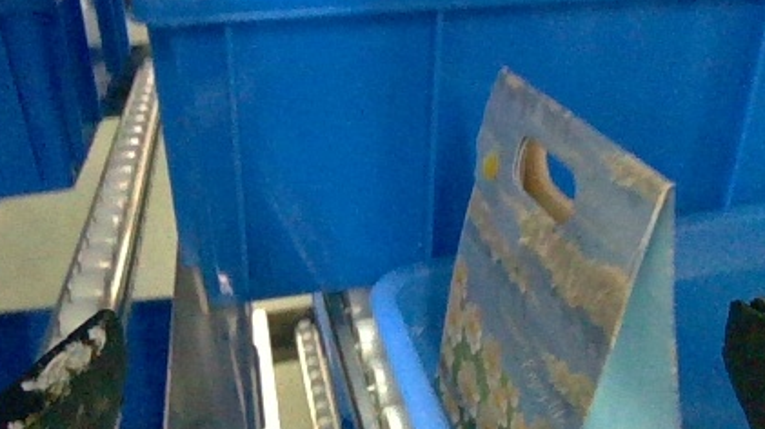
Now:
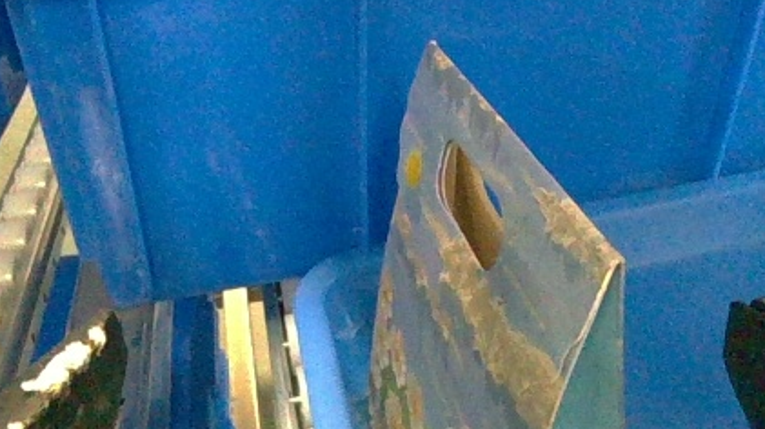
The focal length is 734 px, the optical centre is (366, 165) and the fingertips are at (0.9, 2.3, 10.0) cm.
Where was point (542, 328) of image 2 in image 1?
[611, 248]
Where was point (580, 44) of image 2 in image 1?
[613, 87]
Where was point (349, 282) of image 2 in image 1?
[415, 288]
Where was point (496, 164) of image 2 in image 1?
[568, 144]
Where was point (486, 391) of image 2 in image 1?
[563, 317]
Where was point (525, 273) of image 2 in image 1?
[596, 214]
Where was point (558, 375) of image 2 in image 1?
[626, 278]
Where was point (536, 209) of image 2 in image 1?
[603, 168]
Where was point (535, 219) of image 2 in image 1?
[602, 175]
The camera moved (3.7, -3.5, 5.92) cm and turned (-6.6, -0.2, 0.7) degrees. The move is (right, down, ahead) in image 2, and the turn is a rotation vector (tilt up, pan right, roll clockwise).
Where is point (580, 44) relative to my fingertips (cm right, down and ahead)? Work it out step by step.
Same point in image 1: (613, 87)
Lens distortion: small
Without the rotation = (613, 87) rotated by (6.6, 0.2, -0.7) degrees = (619, -3)
Parallax in y = -3 − 44 = -47 px
Pixels from centre = -3 − 165 = -168 px
Depth = (focal length × move down − pixels from centre × move ahead) ÷ parallax = (734 × (-3.5) − (-168) × 5.92) ÷ (-47) = (-2569 − (-994.56)) ÷ (-47) = -1574.44 ÷ (-47) = 33.5 cm
Right of the camera = (x − centre x) × depth ÷ focal length = (580 − 366) × 33.5 ÷ 734 = 9.8 cm
Down from the camera = (y − centre y) × depth ÷ focal length = (44 − 165) × 33.5 ÷ 734 = -5.5 cm
Offset = (right, down, depth) − fingertips = (9.8, -5.5, 33.5) − (0.9, 2.3, 10.0) = (8.9, -7.8, 23.5) cm
Between the fingers? no
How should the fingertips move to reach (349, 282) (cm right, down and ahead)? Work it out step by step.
Same point in image 1: (415, 288)
Lens distortion: small
Without the rotation = (415, 288) rotated by (6.6, 0.2, -0.7) degrees = (418, 202)
Parallax in y = 202 − 282 = -80 px
Pixels from centre = 202 − 165 = 37 px
Depth = (focal length × move down − pixels from centre × move ahead) ÷ parallax = (734 × (-3.5) − 37 × 5.92) ÷ (-80) = (-2569 − 219.04) ÷ (-80) = -2788.04 ÷ (-80) = 34.9 cm
Right of the camera = (x − centre x) × depth ÷ focal length = (349 − 366) × 34.9 ÷ 734 = -0.8 cm
Down from the camera = (y − centre y) × depth ÷ focal length = (282 − 165) × 34.9 ÷ 734 = 5.6 cm
Offset = (right, down, depth) − fingertips = (-0.8, 5.6, 34.9) − (0.9, 2.3, 10.0) = (-1.7, 3.3, 24.9) cm
Between the fingers? no
